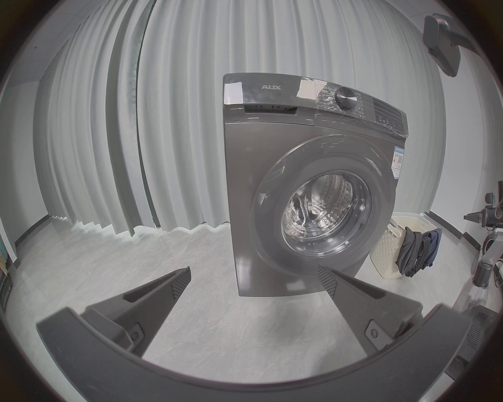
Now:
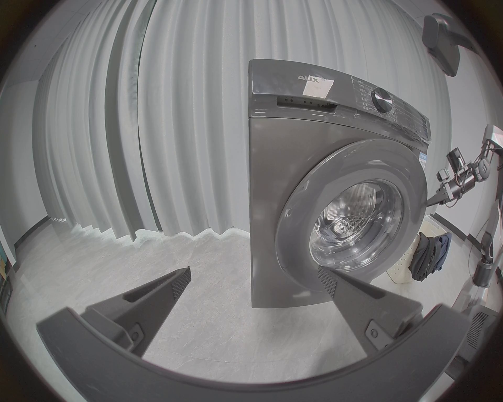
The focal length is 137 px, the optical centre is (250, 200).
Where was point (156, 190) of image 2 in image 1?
[154, 188]
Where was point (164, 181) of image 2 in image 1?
[161, 179]
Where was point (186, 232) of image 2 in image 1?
[183, 226]
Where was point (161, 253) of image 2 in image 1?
[158, 247]
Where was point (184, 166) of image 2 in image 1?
[179, 165]
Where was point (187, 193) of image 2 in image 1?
[183, 190]
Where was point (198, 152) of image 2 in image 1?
[192, 152]
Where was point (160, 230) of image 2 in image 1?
[158, 226]
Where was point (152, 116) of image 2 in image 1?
[150, 119]
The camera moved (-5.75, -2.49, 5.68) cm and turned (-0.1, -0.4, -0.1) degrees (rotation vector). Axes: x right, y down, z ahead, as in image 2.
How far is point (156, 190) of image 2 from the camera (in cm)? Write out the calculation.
In image 1: (154, 188)
Lens distortion: too large to triangulate
Estimated depth ≈ 82.1 cm
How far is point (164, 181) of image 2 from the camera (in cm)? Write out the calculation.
In image 1: (161, 179)
Lens distortion: too large to triangulate
Estimated depth ≈ 84.0 cm
